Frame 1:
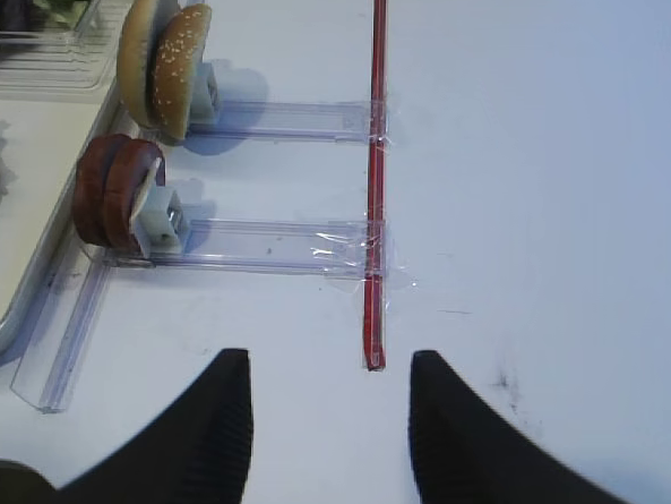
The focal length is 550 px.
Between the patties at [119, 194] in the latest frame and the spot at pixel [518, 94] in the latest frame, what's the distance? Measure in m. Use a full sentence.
The spot at pixel [518, 94] in the latest frame lies at a distance from the patties at [119, 194] in the latest frame of about 0.300 m.

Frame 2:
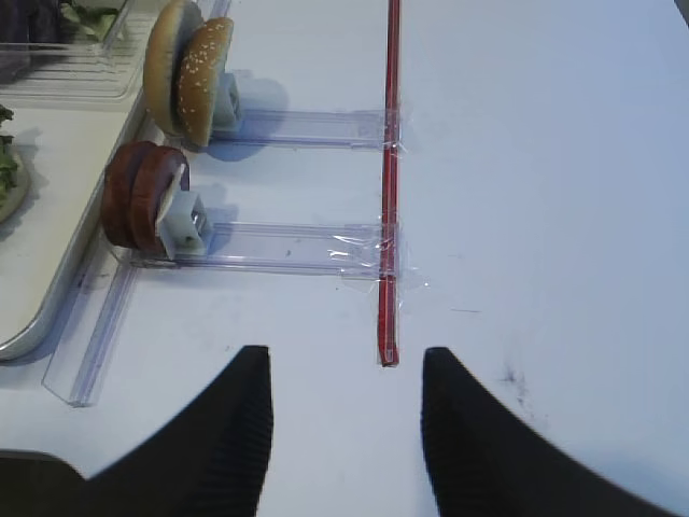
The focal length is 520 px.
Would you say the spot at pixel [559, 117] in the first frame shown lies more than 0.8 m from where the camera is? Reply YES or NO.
NO

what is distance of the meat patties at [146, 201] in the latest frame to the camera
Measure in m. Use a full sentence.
The z-distance from the camera to the meat patties at [146, 201] in the latest frame is 0.293 m.

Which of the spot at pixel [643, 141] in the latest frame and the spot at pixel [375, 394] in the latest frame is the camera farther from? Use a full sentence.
Of the spot at pixel [643, 141] in the latest frame and the spot at pixel [375, 394] in the latest frame, the one with the larger depth is the spot at pixel [643, 141] in the latest frame.

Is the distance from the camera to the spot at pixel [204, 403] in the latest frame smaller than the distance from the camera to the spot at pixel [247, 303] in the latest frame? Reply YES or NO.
YES

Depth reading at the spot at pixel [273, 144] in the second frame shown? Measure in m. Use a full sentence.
The estimated depth of the spot at pixel [273, 144] in the second frame shown from the camera is 0.402 m.

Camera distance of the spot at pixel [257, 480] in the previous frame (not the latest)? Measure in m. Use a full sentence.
Looking through the camera, the spot at pixel [257, 480] in the previous frame (not the latest) is about 0.268 m away.

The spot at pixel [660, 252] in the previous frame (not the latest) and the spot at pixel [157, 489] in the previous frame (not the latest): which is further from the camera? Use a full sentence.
Out of the spot at pixel [660, 252] in the previous frame (not the latest) and the spot at pixel [157, 489] in the previous frame (not the latest), the one further from the camera is the spot at pixel [660, 252] in the previous frame (not the latest).

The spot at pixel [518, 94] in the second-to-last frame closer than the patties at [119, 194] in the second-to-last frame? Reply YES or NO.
NO

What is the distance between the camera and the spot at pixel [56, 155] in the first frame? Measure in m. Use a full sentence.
Seen from the camera, the spot at pixel [56, 155] in the first frame lies at a depth of 0.387 m.

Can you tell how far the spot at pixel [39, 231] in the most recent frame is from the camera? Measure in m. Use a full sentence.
The distance from the camera to the spot at pixel [39, 231] in the most recent frame is 0.354 m.

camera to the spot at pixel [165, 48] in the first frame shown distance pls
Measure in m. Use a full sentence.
The scene depth at the spot at pixel [165, 48] in the first frame shown is 0.331 m.

